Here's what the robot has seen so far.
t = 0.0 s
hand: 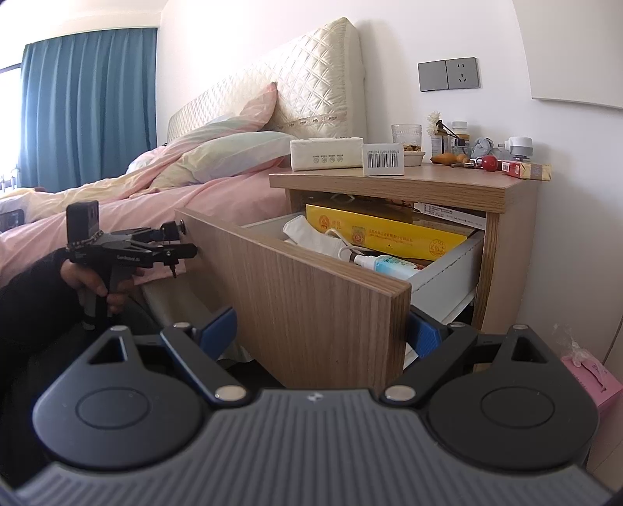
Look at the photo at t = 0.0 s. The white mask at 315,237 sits 435 millimetres from the camera.
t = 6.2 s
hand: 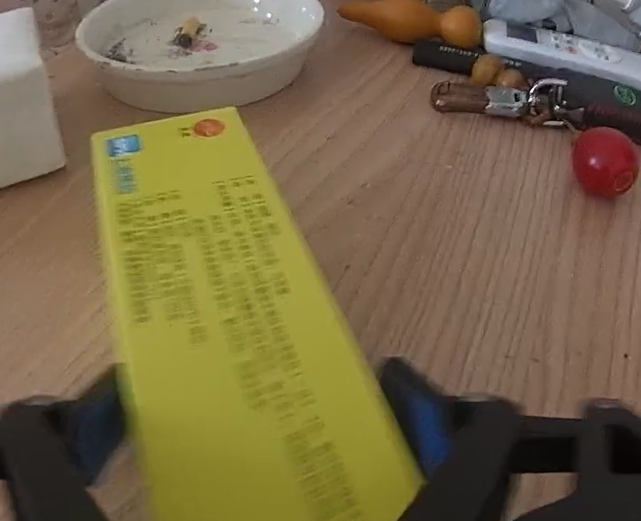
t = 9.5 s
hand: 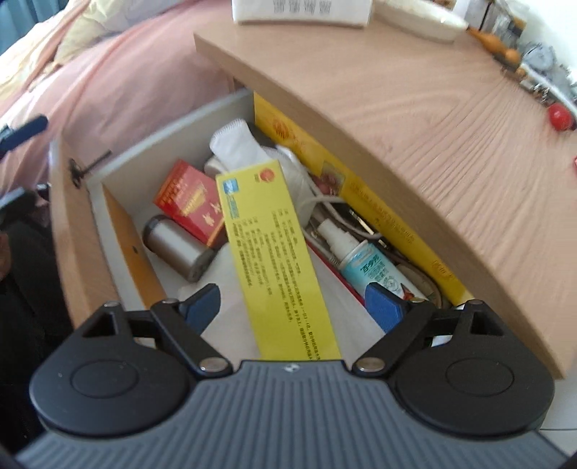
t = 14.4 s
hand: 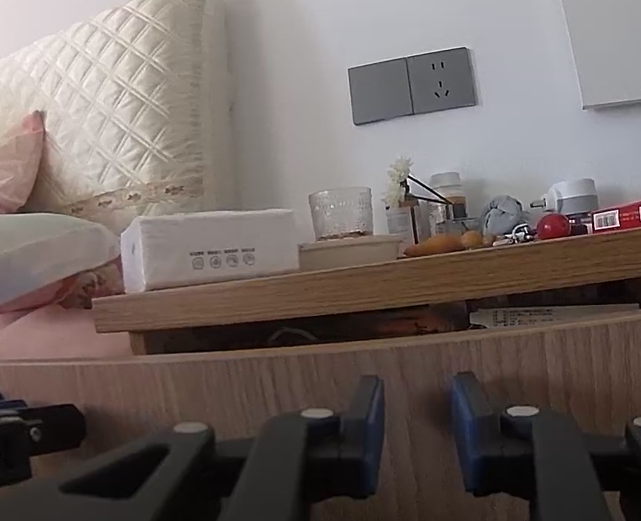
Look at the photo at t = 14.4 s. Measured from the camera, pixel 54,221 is 561 millimetres away.
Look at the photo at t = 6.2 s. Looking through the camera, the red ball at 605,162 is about 218 millimetres away.
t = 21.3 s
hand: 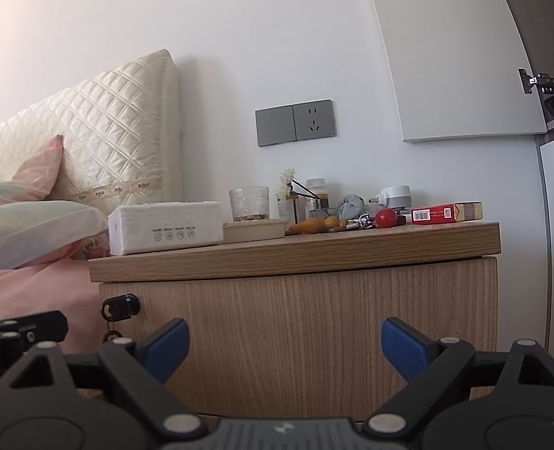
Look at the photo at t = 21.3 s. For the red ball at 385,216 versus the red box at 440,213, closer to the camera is the red box.
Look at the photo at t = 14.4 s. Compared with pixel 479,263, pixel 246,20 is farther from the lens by 559 millimetres.
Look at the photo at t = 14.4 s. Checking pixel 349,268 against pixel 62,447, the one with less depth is pixel 62,447.
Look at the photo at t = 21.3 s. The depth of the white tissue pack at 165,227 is 398 millimetres.
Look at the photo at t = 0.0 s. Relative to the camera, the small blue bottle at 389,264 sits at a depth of 344 millimetres.
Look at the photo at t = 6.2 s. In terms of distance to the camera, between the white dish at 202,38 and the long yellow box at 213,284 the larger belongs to the white dish.
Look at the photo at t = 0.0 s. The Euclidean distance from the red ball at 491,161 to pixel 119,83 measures 3253 millimetres.
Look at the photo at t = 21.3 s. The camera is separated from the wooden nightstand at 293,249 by 276 millimetres.
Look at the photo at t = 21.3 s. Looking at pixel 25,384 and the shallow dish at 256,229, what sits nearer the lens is pixel 25,384.
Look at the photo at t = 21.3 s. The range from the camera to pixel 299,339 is 284 millimetres.
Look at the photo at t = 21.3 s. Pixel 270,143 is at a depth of 749 millimetres.
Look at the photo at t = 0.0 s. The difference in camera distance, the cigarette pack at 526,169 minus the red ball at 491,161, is -118 millimetres.
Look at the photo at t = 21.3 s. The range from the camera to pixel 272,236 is 514 millimetres.
